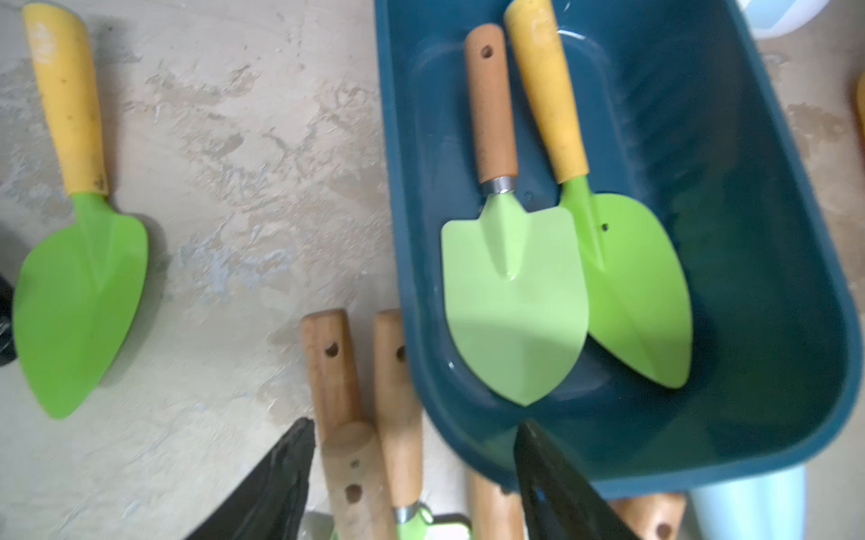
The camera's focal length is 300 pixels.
To slide the dark blue bin at (689, 141) to the horizontal centre of the photo, which way should it move, left or right? left
Suppose you stand behind the camera facing the same way. Which shoulder, left or right, is the dark blue bin at (689, 141) closer to? right
